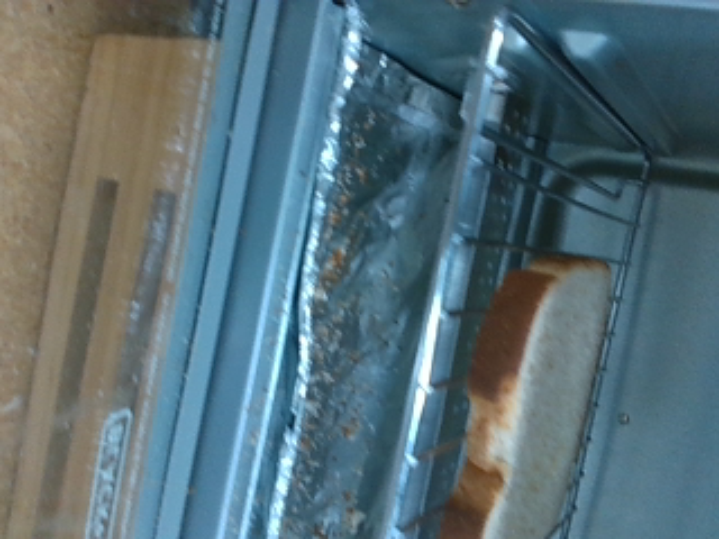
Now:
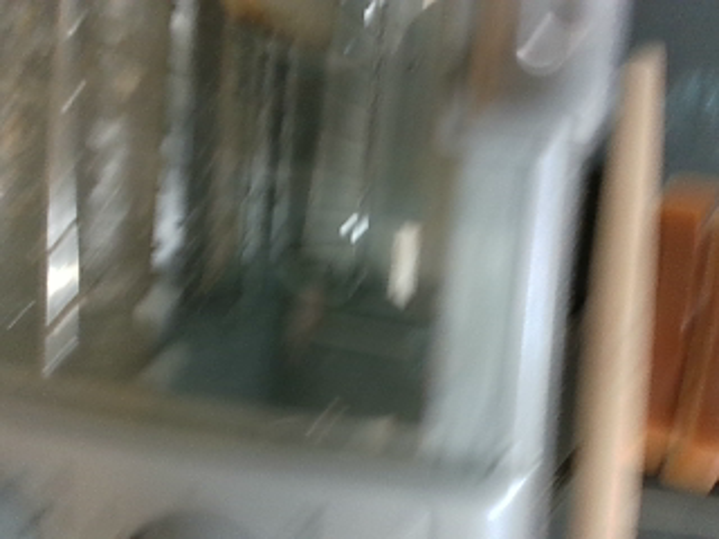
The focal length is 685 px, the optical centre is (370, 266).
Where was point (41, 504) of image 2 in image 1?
out of view
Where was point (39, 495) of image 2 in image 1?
out of view
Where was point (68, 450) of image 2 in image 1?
out of view
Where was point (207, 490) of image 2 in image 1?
out of view
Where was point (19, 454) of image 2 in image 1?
out of view
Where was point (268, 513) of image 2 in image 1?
out of view
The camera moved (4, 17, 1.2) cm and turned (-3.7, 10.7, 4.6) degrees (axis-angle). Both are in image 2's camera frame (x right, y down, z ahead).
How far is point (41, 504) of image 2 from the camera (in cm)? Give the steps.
Same point in image 1: out of view, so can't triangulate
Depth ≈ 16.8 cm
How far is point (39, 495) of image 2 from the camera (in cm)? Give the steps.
Same point in image 1: out of view, so can't triangulate
Depth ≈ 16.8 cm
